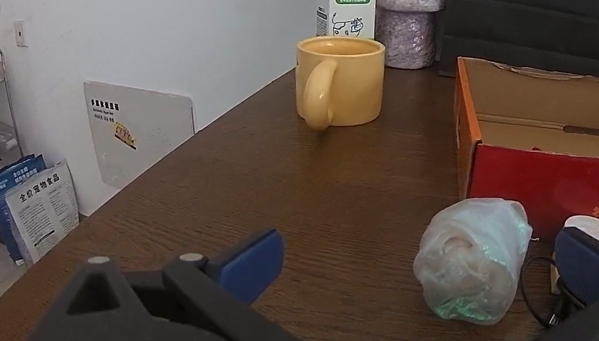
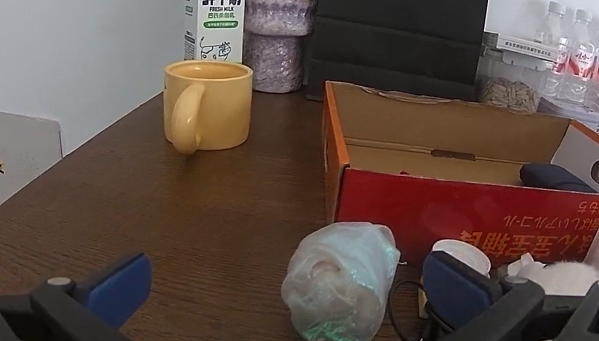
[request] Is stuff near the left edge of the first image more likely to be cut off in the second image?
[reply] yes
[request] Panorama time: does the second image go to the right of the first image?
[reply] yes
